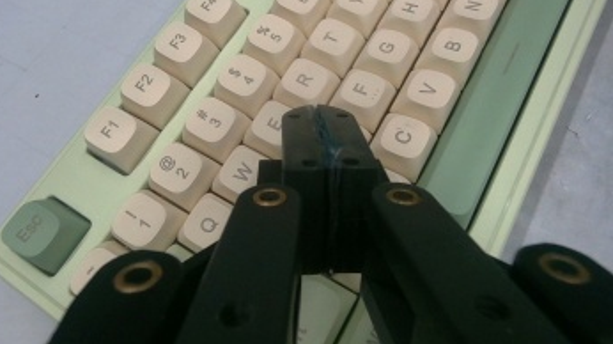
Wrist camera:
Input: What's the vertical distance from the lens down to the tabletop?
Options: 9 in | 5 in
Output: 5 in
